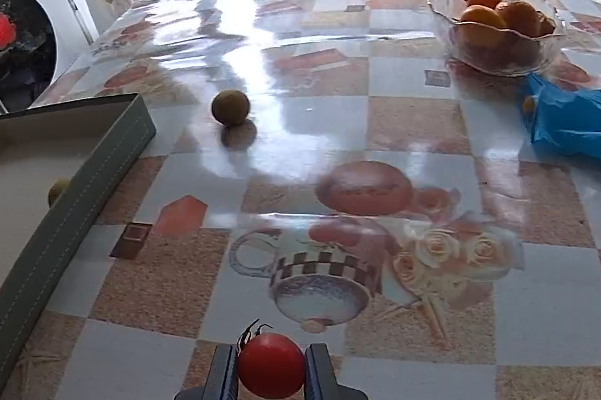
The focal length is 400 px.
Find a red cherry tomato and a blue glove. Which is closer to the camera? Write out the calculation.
Red cherry tomato: pixel (269, 360), depth ≈ 11.2 cm
Blue glove: pixel (588, 122), depth ≈ 19.3 cm
Comparison: 11.2 < 19.3
Answer: red cherry tomato
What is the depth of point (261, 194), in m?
0.227
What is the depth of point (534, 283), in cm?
15.9
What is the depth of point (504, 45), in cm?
22.4
